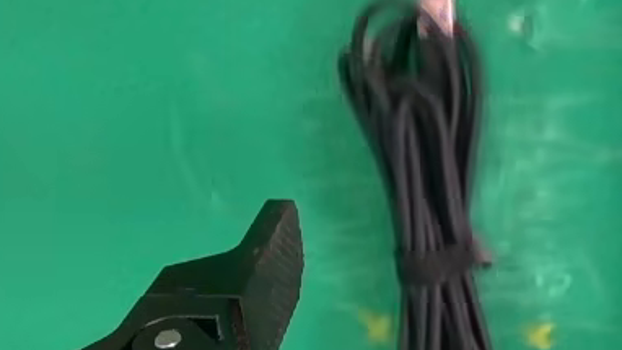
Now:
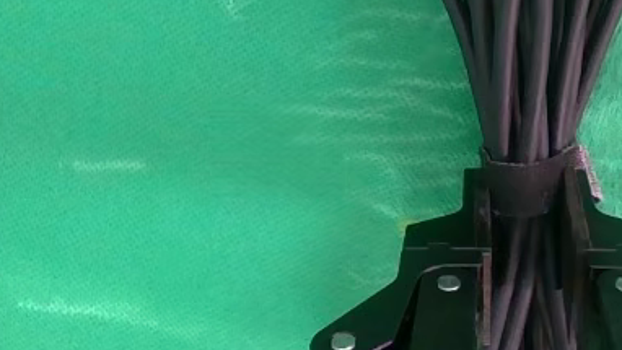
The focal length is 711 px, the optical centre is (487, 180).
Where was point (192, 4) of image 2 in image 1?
[195, 212]
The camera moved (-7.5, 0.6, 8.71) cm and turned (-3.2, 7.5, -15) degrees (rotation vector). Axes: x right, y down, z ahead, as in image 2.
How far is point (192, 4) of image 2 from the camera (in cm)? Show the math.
Same point in image 1: (195, 212)
Lens distortion: small
Corrected for the turn = (195, 212) rotated by (3.2, -7.5, 15) degrees = (87, 79)
Shift in x = 87 - 192 = -105 px
Pixels from centre = 87 - 487 = -400 px
Depth = (focal length * move right - pixels from centre * move ahead) / shift = (711 * (-7.5) - (-400) * 8.71) / (-105) = (-5332.5 - (-3484)) / (-105) = -1848.5 / (-105) = 17.6 cm
